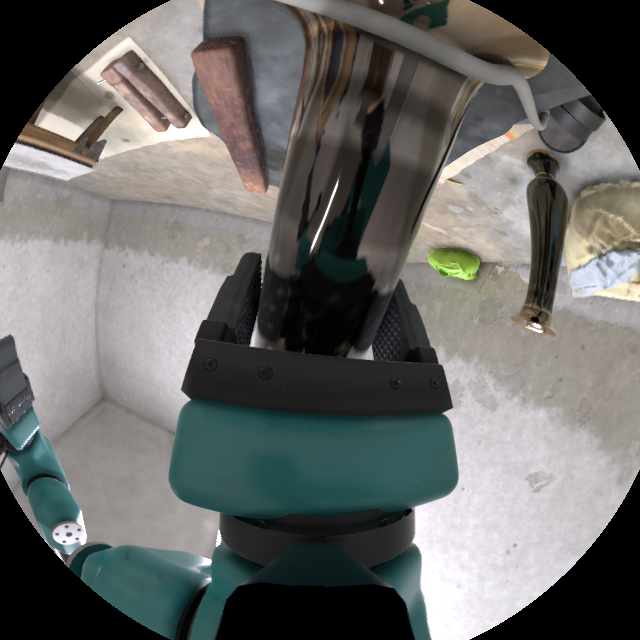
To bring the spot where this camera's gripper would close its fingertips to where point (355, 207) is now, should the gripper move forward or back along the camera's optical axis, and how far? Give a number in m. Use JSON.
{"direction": "back", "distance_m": 0.080}

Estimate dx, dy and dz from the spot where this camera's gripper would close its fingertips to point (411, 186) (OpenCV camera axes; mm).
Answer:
(24, -15, -84)

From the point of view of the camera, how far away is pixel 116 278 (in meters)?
1.522

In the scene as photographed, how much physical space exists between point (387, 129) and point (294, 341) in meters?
0.083

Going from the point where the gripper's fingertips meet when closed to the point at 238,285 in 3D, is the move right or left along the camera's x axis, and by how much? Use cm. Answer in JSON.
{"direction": "left", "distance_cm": 3.7}

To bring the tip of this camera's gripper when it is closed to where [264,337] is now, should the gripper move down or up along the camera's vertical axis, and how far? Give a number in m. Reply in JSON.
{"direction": "down", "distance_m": 0.029}

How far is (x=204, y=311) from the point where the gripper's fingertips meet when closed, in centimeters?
194.9

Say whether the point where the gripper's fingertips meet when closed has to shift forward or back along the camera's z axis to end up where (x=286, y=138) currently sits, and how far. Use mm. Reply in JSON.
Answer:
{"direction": "forward", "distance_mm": 27}

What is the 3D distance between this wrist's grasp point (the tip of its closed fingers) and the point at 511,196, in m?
0.601

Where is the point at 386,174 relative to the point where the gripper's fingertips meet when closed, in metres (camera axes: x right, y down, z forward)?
(0.016, -0.015, -0.088)

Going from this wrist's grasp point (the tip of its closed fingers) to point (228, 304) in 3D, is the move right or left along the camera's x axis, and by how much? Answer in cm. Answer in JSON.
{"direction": "left", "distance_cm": 3.9}

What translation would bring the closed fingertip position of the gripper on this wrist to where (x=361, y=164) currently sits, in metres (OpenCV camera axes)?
(0.009, -0.017, -0.089)

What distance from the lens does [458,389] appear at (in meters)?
0.848

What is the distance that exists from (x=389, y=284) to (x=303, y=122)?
2.41 inches

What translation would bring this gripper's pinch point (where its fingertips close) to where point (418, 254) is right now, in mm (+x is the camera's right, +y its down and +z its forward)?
(655, -416, 1139)

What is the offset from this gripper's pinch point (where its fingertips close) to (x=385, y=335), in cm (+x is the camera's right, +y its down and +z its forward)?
(3.5, 2.9, -1.6)

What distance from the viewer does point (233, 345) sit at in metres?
0.065

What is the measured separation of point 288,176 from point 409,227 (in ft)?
0.132

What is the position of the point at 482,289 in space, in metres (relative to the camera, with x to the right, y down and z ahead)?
(0.811, -0.152, 0.839)

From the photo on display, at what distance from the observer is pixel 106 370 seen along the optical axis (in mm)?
1692
